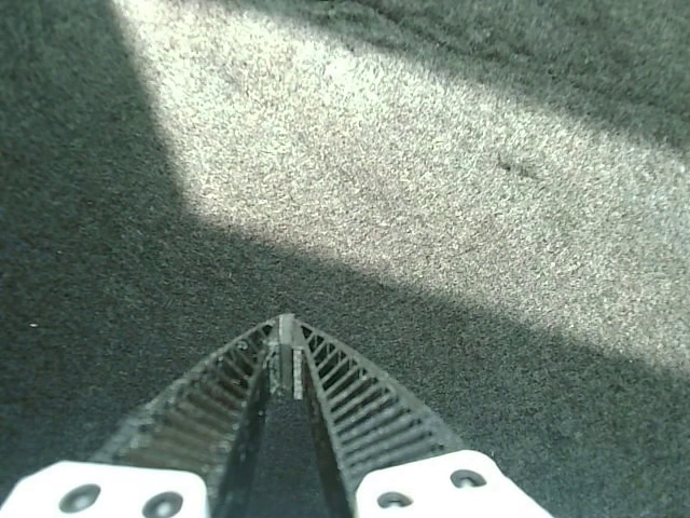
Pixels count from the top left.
i need the depth for the spot at (540, 448)
(Unit: cm)
15.8
The spot at (263, 172) is how far from the camera? (Unit: cm)
15.9
What's the distance from my viewpoint to the spot at (388, 200)? (Unit: cm)
15.9
Figure out whether the spot at (423, 295) or the spot at (490, 493) is nearer the camera.
spot at (490, 493)
